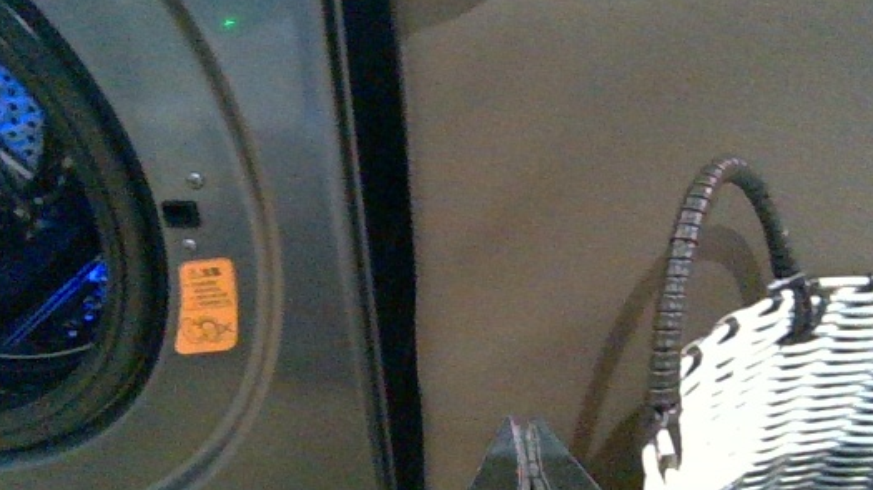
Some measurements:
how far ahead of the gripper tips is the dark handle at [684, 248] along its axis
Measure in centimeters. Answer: 11.7 cm.
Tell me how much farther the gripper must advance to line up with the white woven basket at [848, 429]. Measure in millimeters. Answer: 176 mm.
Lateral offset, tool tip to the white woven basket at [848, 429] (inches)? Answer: Right: 7.6 in.
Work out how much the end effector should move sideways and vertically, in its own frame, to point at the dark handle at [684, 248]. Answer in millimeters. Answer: Right: 68 mm and down: 28 mm.
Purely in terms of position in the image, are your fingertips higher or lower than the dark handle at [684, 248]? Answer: Lower.
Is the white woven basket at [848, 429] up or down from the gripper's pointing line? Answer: Down.
